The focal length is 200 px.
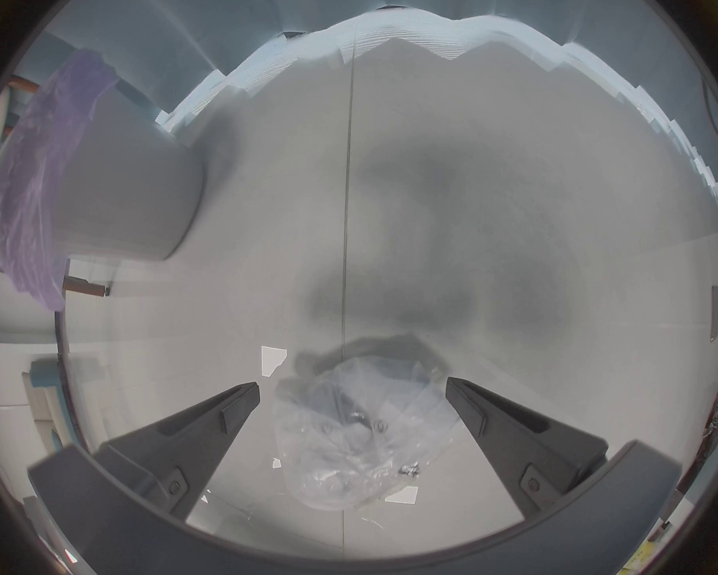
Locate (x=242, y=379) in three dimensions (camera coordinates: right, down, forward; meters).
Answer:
(-0.115, 0.091, 0.175)

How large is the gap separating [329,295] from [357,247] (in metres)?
0.045

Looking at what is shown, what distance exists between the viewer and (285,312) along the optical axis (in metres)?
0.171

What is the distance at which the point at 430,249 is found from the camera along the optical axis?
0.151m

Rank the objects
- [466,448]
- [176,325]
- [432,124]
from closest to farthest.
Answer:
1. [466,448]
2. [432,124]
3. [176,325]

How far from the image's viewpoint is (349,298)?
0.525 ft

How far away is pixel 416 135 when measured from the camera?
16.2cm

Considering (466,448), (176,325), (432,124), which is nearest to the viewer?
(466,448)

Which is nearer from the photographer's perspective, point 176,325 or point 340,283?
point 340,283

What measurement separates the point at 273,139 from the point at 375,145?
0.432ft

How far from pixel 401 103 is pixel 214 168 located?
0.252 m

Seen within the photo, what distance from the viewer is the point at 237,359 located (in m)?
0.178

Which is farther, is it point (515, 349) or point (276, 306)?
point (276, 306)

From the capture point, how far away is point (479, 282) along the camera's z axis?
140 millimetres

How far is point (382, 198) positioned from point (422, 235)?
1.83 inches

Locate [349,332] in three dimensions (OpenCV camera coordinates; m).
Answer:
(-0.007, 0.035, 0.157)

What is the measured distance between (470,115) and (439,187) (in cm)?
10.1

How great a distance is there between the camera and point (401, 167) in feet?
0.532

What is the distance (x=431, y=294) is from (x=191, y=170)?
324mm

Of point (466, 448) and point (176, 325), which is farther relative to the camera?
point (176, 325)

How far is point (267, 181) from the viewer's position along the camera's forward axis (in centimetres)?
19.5

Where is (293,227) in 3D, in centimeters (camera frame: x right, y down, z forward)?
(-6.0, -5.5, 17.9)

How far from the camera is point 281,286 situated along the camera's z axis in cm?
17.5
